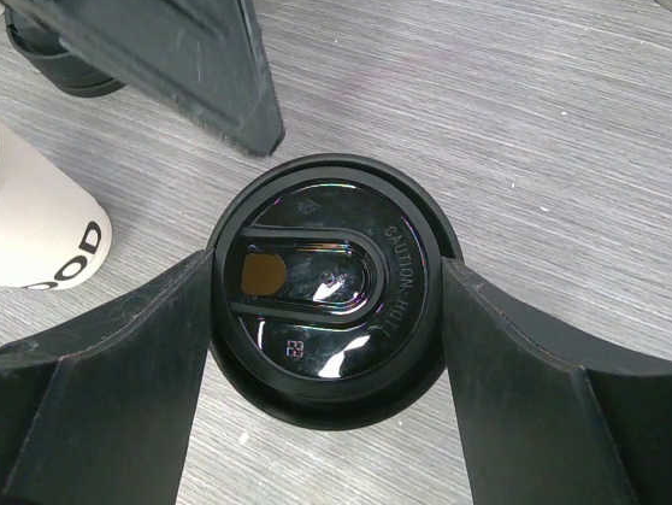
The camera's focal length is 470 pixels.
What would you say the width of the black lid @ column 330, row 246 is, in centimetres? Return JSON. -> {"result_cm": 6.6}
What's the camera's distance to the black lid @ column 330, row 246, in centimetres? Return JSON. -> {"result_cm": 14.4}
